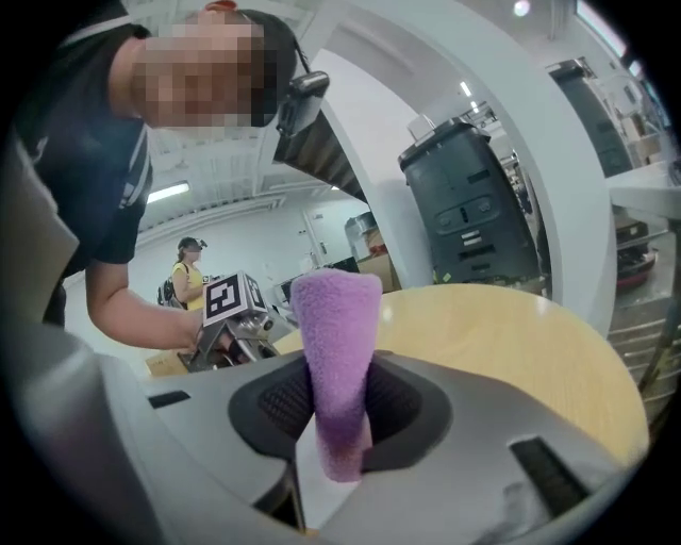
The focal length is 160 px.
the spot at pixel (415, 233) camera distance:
111.7 cm
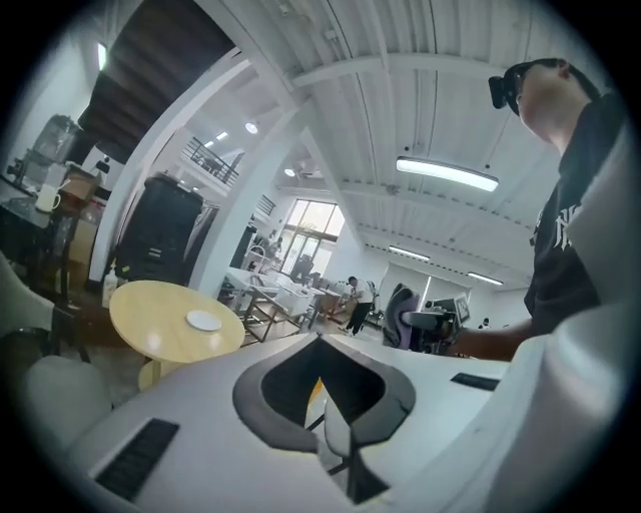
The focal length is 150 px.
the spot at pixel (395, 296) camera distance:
26.2 cm
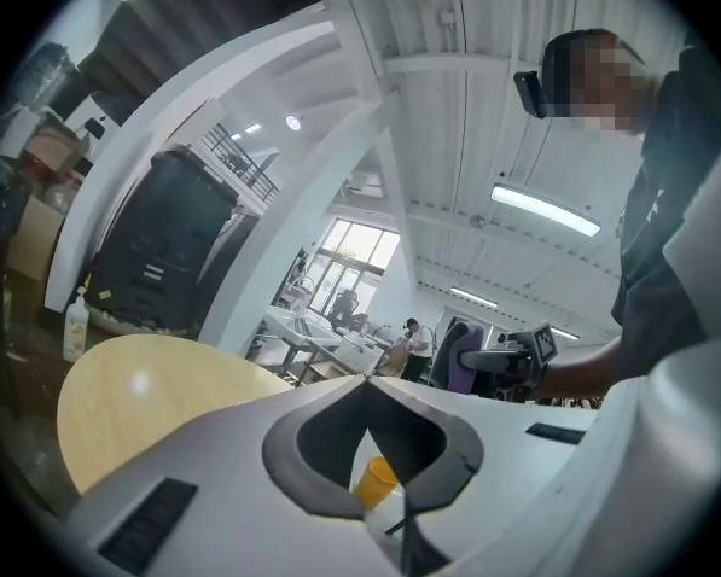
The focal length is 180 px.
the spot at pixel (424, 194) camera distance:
228.2 cm
